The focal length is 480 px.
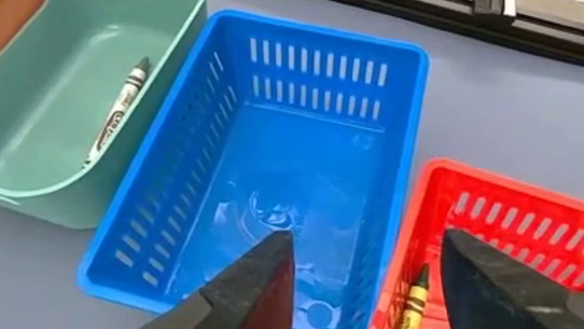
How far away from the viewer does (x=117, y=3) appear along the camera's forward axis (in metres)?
0.30

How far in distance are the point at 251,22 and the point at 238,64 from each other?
0.03 metres

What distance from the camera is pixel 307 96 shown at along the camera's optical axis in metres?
0.27

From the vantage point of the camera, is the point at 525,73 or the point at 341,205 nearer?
the point at 341,205

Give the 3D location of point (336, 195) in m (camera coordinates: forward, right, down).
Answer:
(0.253, 0.024, 0.016)

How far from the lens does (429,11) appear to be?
0.31 metres

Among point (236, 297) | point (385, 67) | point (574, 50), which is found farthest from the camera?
point (574, 50)

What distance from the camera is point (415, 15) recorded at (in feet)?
1.03

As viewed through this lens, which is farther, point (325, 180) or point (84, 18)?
point (84, 18)

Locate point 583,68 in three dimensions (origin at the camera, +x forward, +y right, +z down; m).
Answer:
(0.290, 0.185, -0.061)

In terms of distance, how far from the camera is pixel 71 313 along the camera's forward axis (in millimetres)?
233

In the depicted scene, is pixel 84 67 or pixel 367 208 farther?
pixel 84 67

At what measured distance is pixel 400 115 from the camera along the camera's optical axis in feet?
0.77

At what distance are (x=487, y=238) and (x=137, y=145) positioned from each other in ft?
0.55

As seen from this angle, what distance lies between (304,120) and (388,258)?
123 mm

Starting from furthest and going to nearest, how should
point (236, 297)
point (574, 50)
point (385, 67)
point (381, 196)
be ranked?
point (574, 50) > point (385, 67) > point (381, 196) > point (236, 297)

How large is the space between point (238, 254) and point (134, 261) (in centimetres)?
5.1

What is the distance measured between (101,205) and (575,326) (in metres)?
0.21

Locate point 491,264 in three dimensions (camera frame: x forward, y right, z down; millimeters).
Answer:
(81, 35, 18)

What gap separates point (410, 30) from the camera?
31.6 cm

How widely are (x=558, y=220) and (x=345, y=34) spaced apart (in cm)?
13.0

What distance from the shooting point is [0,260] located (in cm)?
24.9

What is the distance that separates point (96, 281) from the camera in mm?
184
